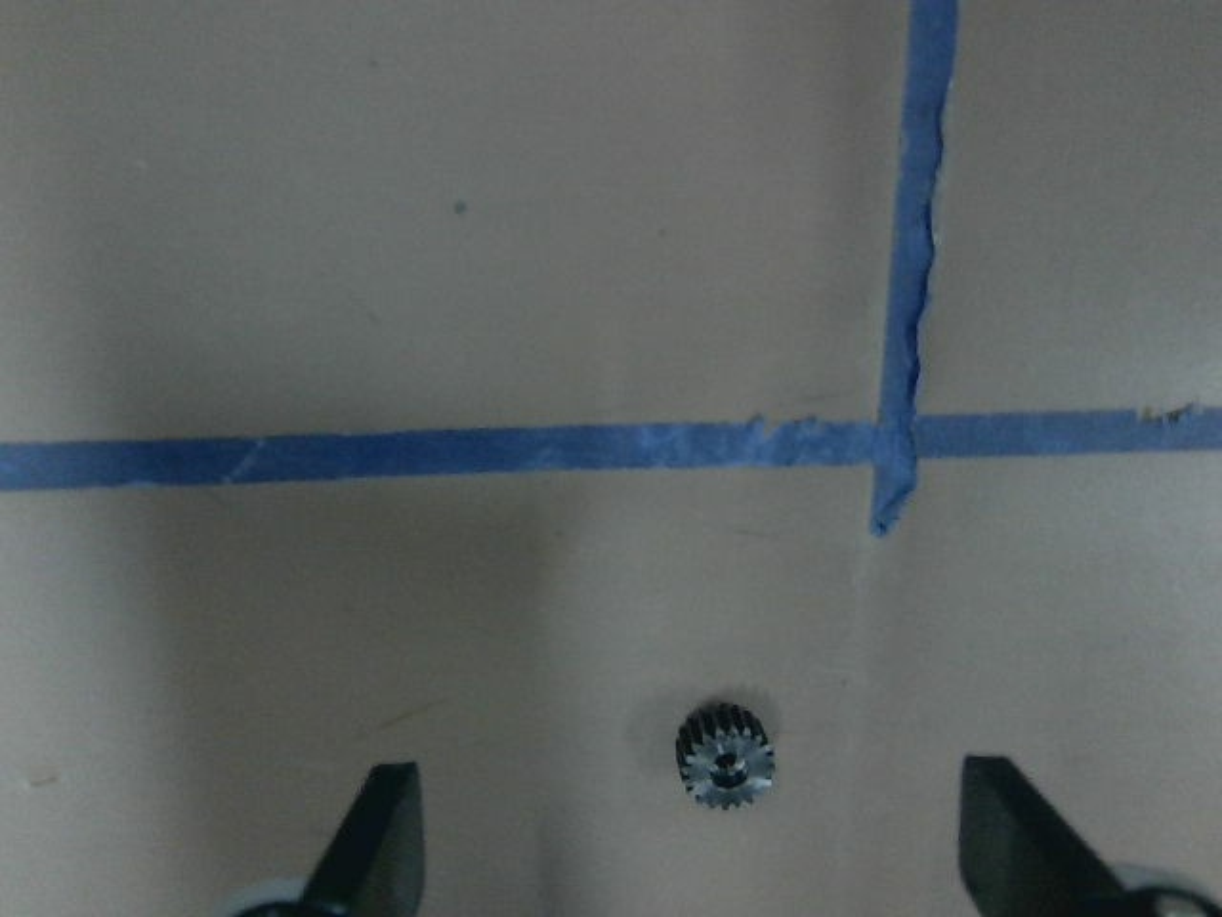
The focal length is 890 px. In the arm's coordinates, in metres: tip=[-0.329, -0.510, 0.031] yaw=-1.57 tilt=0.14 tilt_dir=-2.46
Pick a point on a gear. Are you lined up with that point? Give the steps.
Gear: pixel (722, 749)
Going straight down, the gripper lands at: (655, 671)
Gap right in the image ≈ 0.015 m
Gap up in the image ≈ -0.019 m
Image right, in the arm's axes = (cos(yaw), sin(yaw)) = (cos(-1.57), sin(-1.57)) = (0.001, -1.000)
Image up, in the arm's axes = (-sin(yaw), cos(yaw)) = (1.000, 0.001)
Move = gap right × image right + gap up × image up = 0.015 × (0.001, -1.000) + (-0.019) × (1.000, 0.001) = (-0.019, -0.015) m
Target = tip + move = (-0.329, -0.510) + (-0.019, -0.015) = (-0.348, -0.525) m
Distance to move = √((-0.019)² + (-0.015)²) = 0.024 m
Lined up (within 0.02 m)? 0.024 ≥ 0.02, so no
